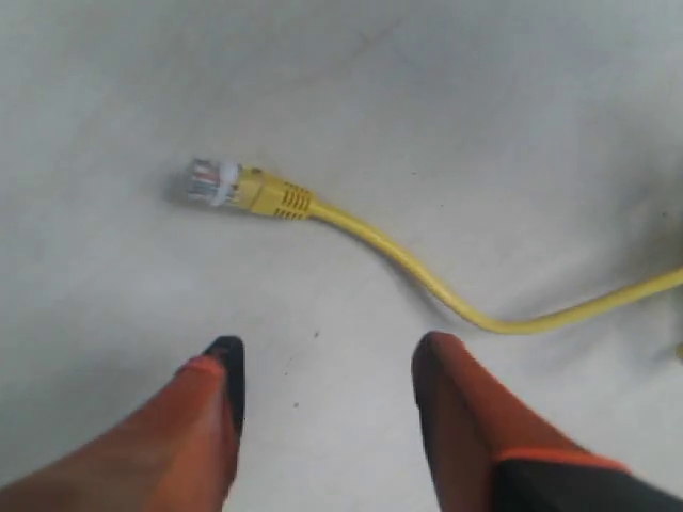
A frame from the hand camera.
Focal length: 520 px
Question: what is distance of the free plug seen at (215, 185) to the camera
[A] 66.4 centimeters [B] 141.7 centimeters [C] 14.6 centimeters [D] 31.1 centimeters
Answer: [C] 14.6 centimeters

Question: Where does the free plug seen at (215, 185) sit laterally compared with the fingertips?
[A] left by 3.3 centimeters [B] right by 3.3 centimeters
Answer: [A] left by 3.3 centimeters

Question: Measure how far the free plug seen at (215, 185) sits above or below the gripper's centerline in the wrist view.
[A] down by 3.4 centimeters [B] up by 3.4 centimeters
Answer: [B] up by 3.4 centimeters

